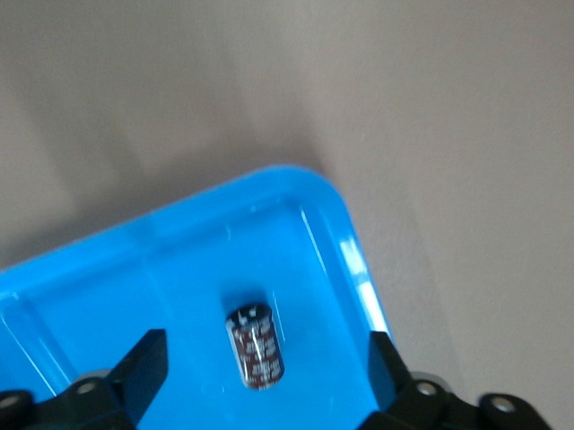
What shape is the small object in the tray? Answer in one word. Cylindrical
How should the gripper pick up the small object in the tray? Close the fingers gently on its opposite long sides, then lift it straight up.
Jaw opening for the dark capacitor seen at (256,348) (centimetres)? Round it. 3cm
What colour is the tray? The tray is bright blue.
